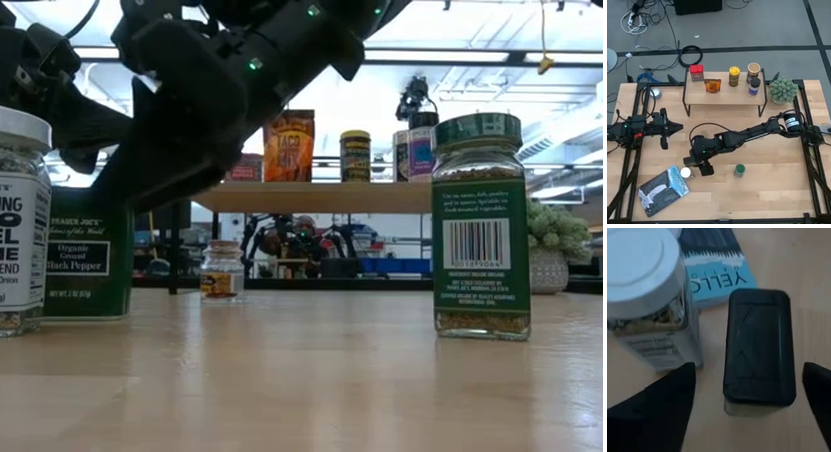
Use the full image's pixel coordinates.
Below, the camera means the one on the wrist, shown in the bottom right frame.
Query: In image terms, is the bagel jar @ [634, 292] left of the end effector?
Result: Yes
